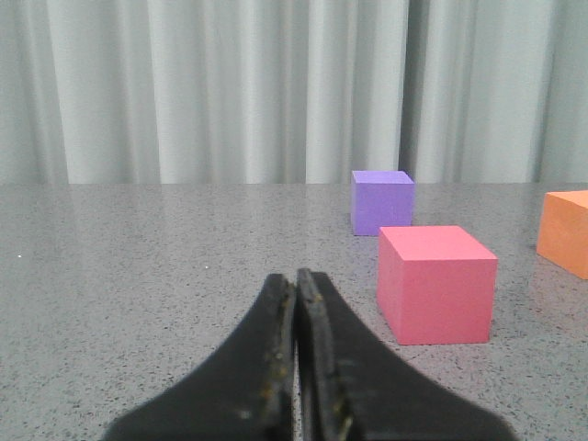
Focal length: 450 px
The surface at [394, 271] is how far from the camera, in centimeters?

30.3 cm

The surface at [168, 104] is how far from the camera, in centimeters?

69.7 cm

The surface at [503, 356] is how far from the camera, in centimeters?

28.9 cm

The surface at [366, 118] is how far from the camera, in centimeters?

71.5 cm

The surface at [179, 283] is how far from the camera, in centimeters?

38.6 cm

